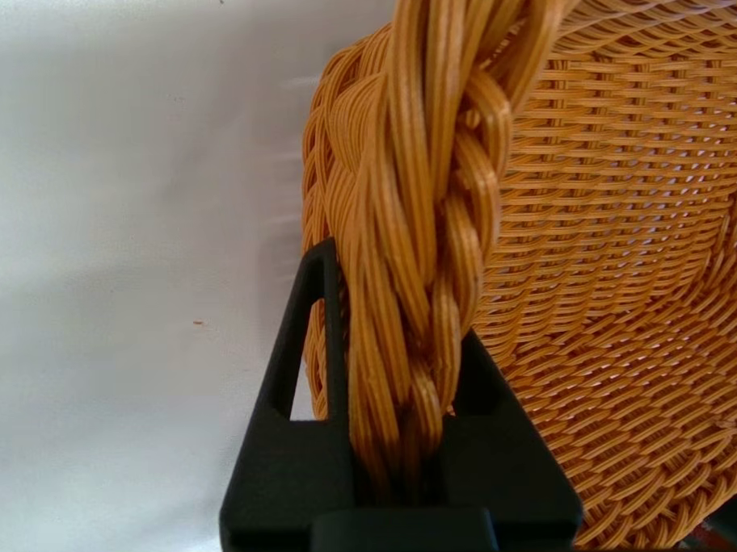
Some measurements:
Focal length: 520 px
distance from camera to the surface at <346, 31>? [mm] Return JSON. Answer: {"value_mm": 153}
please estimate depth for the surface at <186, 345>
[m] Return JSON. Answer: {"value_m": 0.164}
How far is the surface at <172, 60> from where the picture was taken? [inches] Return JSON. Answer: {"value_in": 5.1}
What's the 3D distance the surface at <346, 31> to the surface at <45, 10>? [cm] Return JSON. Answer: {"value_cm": 7.9}
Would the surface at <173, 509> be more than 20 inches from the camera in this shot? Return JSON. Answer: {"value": false}
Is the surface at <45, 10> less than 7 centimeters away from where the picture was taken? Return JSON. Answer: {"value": false}
